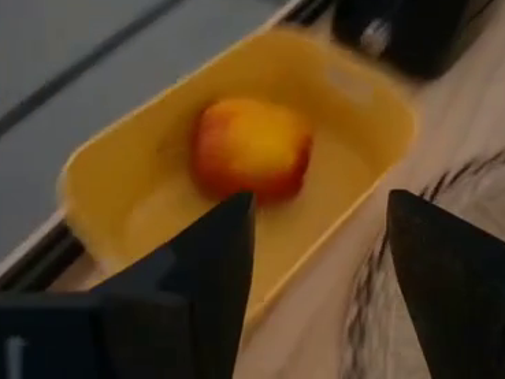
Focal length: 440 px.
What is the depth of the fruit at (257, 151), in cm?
29.0
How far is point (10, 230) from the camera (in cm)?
115.7
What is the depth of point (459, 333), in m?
0.073
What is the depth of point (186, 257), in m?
0.070
